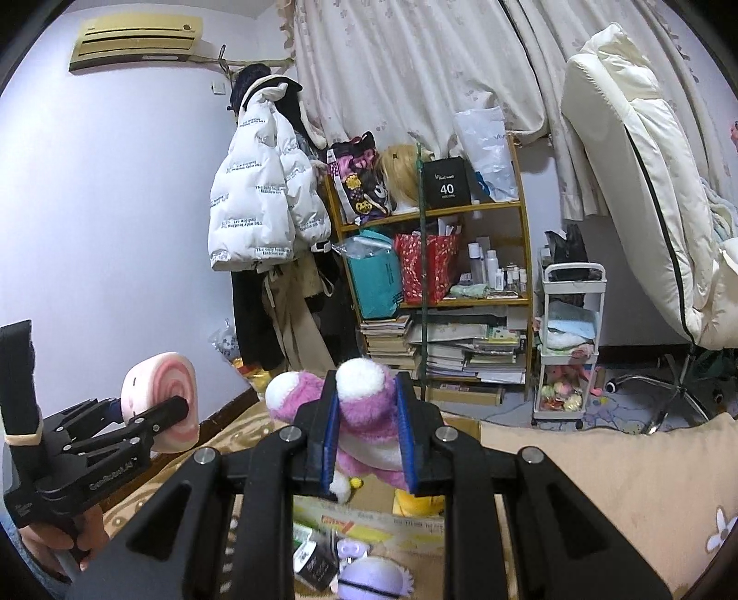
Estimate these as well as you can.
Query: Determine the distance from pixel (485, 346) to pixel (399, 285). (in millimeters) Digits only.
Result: 400
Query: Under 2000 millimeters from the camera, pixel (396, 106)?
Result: yep
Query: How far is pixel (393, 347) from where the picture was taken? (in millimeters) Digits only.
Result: 1140
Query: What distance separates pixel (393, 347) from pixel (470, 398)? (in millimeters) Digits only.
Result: 380
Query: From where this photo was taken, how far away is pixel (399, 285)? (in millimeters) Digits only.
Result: 1058
